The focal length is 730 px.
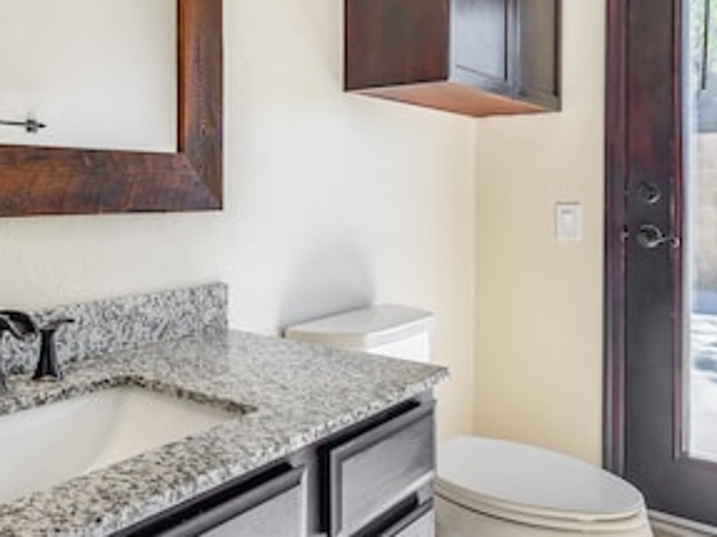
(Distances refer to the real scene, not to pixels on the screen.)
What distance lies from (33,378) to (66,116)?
465mm

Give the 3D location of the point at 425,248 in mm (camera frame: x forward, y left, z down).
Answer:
(2478, -200, -75)

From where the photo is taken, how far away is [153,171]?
1377 mm

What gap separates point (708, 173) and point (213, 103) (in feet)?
5.49

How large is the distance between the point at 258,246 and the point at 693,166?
1502mm

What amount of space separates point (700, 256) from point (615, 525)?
111 cm

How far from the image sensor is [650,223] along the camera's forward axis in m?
2.55

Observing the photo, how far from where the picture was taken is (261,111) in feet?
5.56

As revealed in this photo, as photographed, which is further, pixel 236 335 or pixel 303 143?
pixel 303 143

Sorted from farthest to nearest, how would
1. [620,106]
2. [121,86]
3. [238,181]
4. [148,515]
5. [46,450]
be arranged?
[620,106]
[238,181]
[121,86]
[46,450]
[148,515]

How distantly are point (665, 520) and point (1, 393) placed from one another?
226cm

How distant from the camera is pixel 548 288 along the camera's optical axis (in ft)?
8.96

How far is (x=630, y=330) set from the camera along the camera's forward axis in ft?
8.60

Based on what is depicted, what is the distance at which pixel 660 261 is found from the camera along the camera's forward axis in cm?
255

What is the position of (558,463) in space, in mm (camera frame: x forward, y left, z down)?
(2037, -480, 482)

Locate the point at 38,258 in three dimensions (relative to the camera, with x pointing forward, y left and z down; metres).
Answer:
(1.22, 0.57, -0.02)

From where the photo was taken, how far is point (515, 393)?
2826 mm

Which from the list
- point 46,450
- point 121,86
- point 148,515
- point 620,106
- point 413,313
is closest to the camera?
point 148,515

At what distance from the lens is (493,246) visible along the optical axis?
281 cm

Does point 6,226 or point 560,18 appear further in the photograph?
point 560,18

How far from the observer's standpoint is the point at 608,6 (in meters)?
2.54

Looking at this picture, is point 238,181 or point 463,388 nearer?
point 238,181

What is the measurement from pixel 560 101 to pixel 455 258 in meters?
0.64
